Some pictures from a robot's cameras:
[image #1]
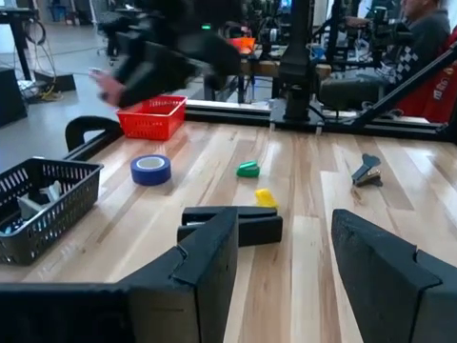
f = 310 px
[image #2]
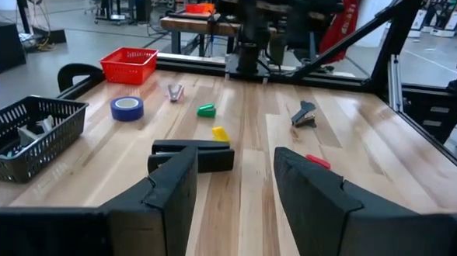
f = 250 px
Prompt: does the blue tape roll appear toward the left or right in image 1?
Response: Left.

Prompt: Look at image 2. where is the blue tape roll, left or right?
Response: Left.

